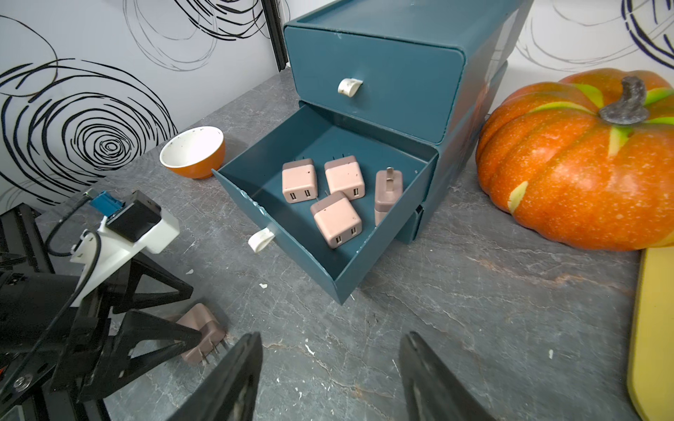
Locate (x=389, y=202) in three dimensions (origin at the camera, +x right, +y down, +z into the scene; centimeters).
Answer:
(5.5, -0.5, 21.9)

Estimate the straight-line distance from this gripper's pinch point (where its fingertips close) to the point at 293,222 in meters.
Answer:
0.191

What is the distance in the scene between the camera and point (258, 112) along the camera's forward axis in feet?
1.985

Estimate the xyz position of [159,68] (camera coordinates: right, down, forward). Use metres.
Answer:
(-0.413, -0.318, 0.567)

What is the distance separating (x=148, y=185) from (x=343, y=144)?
0.412 m

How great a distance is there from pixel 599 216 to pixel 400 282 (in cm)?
20.2

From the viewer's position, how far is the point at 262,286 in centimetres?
31.4

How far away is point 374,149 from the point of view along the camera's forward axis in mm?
325

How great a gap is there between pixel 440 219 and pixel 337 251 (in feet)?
0.605

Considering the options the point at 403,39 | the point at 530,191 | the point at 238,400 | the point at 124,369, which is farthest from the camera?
the point at 530,191

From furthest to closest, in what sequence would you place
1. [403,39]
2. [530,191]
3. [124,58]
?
1. [124,58]
2. [530,191]
3. [403,39]

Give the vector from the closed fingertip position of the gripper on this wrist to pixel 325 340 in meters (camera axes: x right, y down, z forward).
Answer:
(-0.006, 0.088, 0.170)

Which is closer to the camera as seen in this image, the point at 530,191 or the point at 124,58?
the point at 530,191

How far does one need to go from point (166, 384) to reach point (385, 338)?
0.803 feet

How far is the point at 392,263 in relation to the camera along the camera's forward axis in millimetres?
312

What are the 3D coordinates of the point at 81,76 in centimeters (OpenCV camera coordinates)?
(-50.7, -25.2, 47.7)

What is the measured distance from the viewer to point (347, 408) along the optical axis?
0.743ft

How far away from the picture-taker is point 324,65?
9.48 inches

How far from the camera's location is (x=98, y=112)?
1.694ft

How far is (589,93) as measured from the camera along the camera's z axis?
10.72 inches

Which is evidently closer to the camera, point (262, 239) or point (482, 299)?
point (262, 239)

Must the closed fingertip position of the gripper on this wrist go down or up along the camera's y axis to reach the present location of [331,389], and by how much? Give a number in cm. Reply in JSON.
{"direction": "down", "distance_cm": 11.9}

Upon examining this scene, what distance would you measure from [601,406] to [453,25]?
0.333m

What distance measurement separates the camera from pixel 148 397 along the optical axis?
0.823 ft

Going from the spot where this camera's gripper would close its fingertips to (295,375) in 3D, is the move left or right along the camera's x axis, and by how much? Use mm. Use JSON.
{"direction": "left", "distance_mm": 38}

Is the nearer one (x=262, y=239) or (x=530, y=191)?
(x=262, y=239)

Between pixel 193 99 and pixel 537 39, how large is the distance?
78.2 centimetres
